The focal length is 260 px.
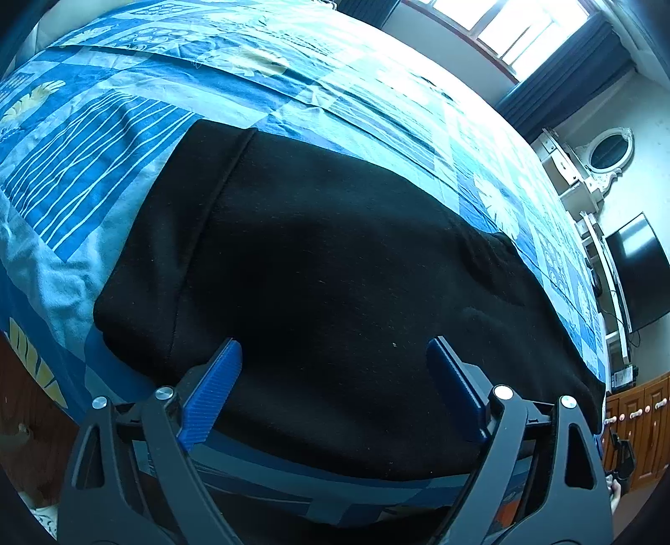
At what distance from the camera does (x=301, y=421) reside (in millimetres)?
99

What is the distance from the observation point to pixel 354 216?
13.9 centimetres

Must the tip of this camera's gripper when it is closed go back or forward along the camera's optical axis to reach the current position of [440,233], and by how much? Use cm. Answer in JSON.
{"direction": "forward", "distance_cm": 4.4}

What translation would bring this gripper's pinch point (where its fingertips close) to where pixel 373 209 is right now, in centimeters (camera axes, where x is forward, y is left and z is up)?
(1.9, -2.3, 7.1)

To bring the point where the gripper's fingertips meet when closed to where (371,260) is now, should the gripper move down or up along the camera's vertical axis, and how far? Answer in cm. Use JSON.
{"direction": "up", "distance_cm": 4.0}

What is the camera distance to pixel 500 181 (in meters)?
0.412

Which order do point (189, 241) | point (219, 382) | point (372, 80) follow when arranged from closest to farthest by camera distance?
point (219, 382), point (189, 241), point (372, 80)

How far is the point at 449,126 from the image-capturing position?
0.413 metres

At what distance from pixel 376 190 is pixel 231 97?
0.579 ft

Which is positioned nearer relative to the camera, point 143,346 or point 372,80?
point 143,346

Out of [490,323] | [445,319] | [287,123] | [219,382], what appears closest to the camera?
[219,382]

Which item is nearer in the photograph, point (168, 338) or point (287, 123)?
point (168, 338)

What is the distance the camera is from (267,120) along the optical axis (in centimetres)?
19.7

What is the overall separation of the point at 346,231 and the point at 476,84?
3.233 meters

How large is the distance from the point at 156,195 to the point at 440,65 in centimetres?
318.8

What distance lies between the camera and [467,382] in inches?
2.89

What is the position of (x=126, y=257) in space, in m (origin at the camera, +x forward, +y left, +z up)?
(0.092, 0.099, 0.006)

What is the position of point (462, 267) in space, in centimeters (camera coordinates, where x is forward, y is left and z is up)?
(17.9, -9.7, 0.2)

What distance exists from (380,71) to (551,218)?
628 mm

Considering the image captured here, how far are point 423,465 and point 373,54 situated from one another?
0.770 metres

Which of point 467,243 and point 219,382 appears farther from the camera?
point 467,243

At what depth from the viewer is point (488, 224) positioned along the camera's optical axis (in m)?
0.288

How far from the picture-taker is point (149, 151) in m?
0.135

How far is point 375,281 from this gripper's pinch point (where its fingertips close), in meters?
0.036

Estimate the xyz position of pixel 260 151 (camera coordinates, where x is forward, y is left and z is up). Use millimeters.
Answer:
(133, 43, 68)

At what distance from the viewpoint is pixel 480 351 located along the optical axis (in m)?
0.156

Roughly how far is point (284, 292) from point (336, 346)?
0.112ft
